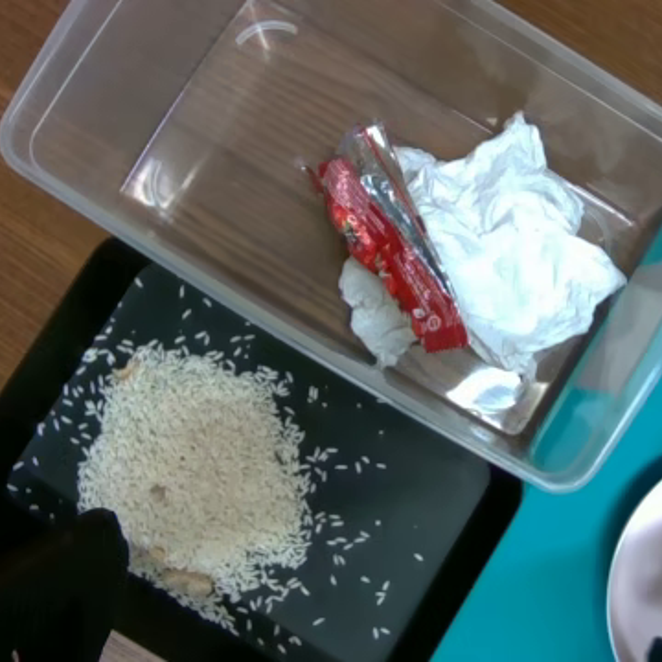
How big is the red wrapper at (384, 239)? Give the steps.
True span ~ 12.2 cm
Edge pixels: (344, 145), (432, 351)
Span in pixels = sqrt((432 - 344)**2 + (351 - 145)**2) = 224 px
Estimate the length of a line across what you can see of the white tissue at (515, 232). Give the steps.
True span ~ 12.3 cm
Edge pixels: (480, 146), (560, 341)
Span in pixels = sqrt((560 - 480)**2 + (341 - 146)**2) = 211 px
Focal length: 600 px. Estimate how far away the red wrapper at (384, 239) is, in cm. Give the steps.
Depth = focal length * true span / span in pixels = 600 * 12.2 / 224 = 32.7 cm
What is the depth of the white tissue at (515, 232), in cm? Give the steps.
Depth = focal length * true span / span in pixels = 600 * 12.3 / 211 = 35.0 cm
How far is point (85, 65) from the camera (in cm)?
28.7
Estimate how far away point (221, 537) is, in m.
0.352
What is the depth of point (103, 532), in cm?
8.9
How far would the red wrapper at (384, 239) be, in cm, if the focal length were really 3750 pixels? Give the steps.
Depth = focal length * true span / span in pixels = 3750 * 12.2 / 224 = 204.2 cm
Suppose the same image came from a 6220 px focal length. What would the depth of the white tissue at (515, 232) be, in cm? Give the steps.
Depth = focal length * true span / span in pixels = 6220 * 12.3 / 211 = 362.6 cm
